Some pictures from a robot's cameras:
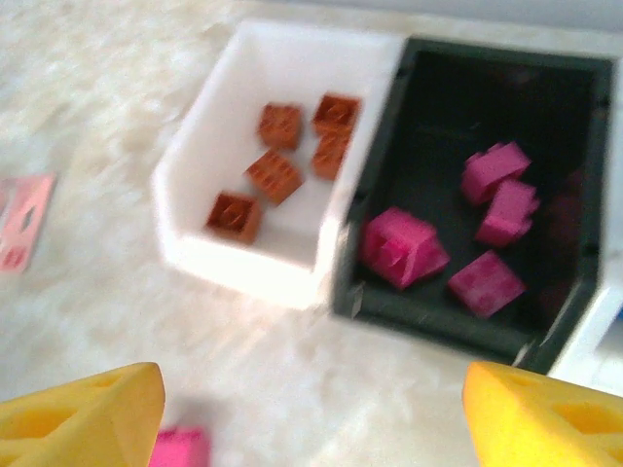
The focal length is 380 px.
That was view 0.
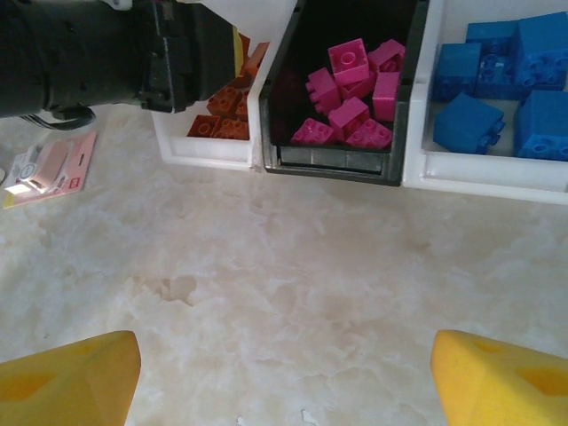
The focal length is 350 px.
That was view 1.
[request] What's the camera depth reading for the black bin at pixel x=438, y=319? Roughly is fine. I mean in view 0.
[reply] 21 cm
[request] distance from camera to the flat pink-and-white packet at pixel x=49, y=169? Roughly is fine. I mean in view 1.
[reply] 44 cm
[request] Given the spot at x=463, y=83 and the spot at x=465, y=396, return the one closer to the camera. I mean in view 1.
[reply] the spot at x=465, y=396
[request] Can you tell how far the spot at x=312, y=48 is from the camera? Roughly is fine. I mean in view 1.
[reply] 35 cm
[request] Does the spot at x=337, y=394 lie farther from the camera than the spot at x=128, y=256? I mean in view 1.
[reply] no
